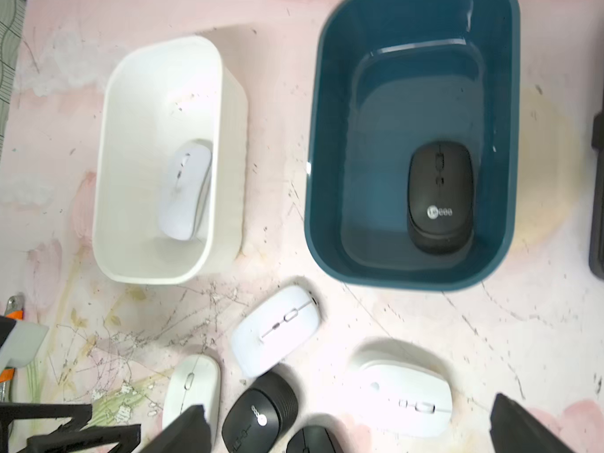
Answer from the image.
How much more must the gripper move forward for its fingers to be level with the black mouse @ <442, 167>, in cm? 20.7
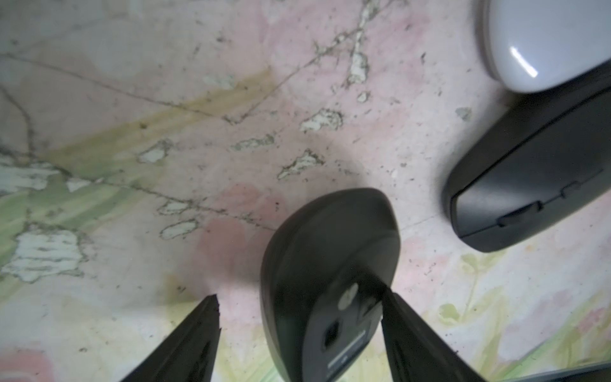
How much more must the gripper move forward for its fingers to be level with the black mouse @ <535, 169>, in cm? 1.9
